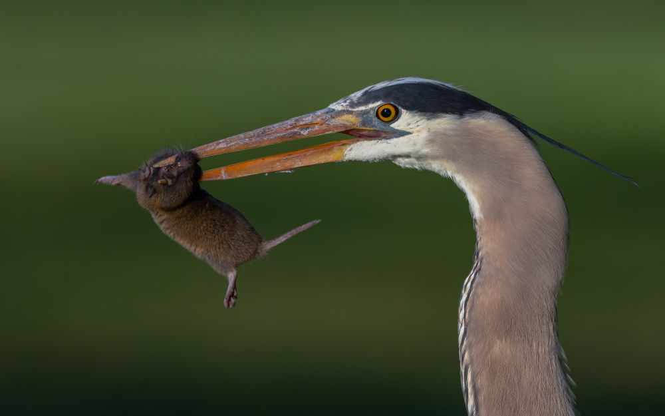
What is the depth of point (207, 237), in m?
9.862
